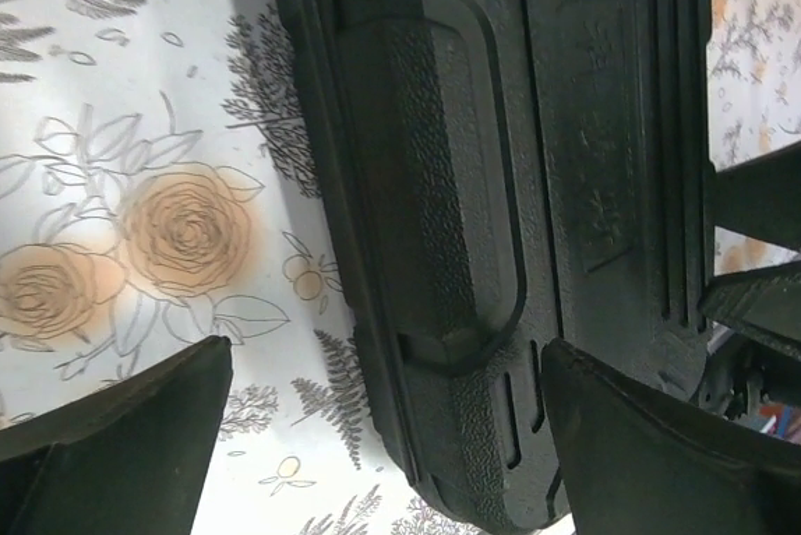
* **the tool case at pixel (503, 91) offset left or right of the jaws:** 3.1 centimeters to the right
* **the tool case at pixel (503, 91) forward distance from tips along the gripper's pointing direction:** 4.3 centimeters
